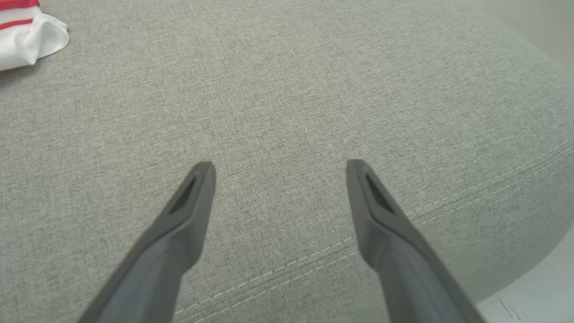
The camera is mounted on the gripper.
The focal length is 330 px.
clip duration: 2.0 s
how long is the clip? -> 2.0 s
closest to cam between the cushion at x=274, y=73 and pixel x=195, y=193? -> pixel x=195, y=193
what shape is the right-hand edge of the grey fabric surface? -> rounded, curving
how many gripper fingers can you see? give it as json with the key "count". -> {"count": 2}
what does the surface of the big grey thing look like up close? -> it's a flecked, woven-looking grey fabric.
